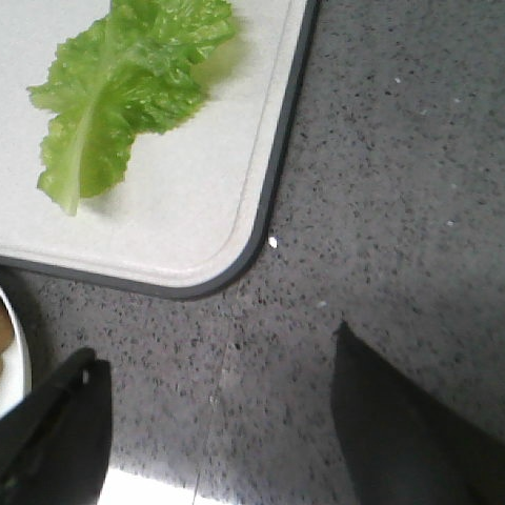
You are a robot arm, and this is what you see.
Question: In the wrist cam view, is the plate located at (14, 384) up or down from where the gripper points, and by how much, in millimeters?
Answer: Down 92mm.

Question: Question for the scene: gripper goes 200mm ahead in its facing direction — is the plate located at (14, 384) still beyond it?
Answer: No.

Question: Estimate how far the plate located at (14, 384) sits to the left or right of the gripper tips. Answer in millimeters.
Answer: Left 103mm.

